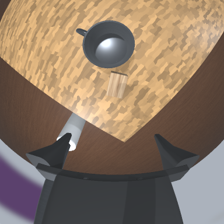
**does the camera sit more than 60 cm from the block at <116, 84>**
No.

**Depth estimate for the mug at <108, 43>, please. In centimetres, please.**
21.1 cm.

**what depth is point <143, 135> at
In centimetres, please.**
163.5 cm.

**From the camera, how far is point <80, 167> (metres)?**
2.273 m.

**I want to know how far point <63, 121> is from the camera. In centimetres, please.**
151.9 cm.

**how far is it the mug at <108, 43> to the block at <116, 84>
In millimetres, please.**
110 mm.

